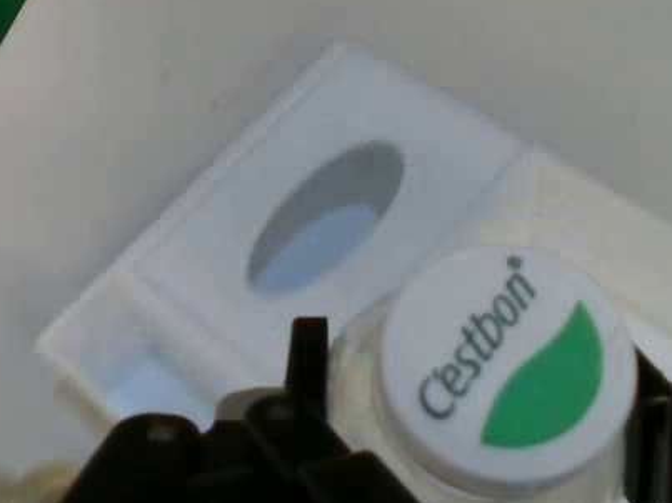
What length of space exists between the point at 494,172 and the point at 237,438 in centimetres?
29.6

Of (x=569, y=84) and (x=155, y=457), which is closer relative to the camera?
(x=155, y=457)

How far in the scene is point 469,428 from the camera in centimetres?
14.9

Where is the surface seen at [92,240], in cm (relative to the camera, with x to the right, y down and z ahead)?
(-12.7, -0.5, 51.8)

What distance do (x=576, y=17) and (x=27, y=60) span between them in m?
0.31

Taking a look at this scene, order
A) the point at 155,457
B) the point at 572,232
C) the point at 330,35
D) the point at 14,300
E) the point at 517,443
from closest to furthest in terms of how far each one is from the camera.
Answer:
the point at 155,457
the point at 517,443
the point at 572,232
the point at 14,300
the point at 330,35

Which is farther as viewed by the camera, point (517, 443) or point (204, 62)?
point (204, 62)

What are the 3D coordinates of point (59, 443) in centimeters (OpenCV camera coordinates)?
(-12.9, 9.0, 46.9)

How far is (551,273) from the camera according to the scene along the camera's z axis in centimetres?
16.3

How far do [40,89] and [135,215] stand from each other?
112 millimetres

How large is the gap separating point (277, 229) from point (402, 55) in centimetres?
16.2

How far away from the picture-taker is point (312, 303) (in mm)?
400

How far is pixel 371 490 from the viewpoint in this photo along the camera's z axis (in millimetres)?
109

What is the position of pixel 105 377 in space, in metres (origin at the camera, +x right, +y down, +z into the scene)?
(-0.102, 0.056, 0.447)

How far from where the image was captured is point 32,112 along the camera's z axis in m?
0.56

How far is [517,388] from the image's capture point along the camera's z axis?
153mm

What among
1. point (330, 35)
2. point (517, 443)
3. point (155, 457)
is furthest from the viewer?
point (330, 35)

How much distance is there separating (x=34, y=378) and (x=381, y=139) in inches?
8.07

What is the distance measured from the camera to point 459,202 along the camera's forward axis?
0.41 meters

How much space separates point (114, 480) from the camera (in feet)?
0.40

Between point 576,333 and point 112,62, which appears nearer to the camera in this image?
point 576,333

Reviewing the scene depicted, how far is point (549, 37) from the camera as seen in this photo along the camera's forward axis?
0.54 meters
